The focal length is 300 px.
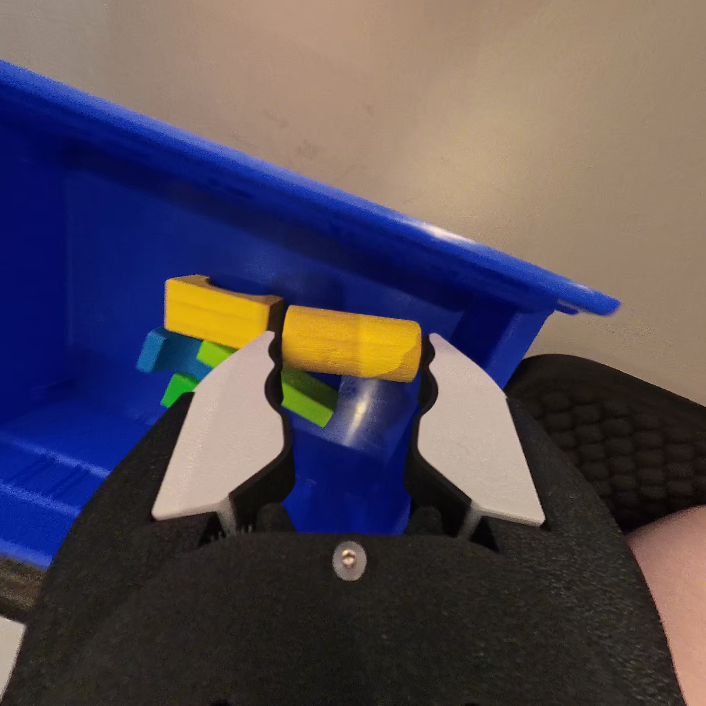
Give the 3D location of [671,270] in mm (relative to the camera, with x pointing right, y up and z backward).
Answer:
(184, 47, -171)

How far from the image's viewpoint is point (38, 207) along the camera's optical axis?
0.175 m

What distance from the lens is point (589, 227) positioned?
0.550ft

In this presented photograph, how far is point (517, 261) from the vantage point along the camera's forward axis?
8.5 cm

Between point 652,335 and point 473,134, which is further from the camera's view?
point 652,335

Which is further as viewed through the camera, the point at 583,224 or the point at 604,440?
the point at 604,440

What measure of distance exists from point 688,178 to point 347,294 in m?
0.191

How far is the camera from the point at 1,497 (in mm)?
169

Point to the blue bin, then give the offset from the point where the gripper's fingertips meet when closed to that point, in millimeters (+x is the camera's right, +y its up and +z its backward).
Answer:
(95,267), offset (-174, 50, -57)

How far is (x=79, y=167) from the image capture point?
0.180m

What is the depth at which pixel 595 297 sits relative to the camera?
0.086m

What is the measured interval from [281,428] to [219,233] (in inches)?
6.19

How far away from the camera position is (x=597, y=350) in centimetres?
19.0

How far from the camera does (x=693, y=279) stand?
171mm

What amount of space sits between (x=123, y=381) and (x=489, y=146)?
0.962ft

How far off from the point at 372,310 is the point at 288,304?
56 millimetres

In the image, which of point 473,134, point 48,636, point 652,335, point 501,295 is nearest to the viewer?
point 48,636

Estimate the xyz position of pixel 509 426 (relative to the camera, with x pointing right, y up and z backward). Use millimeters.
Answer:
(43, -20, -81)
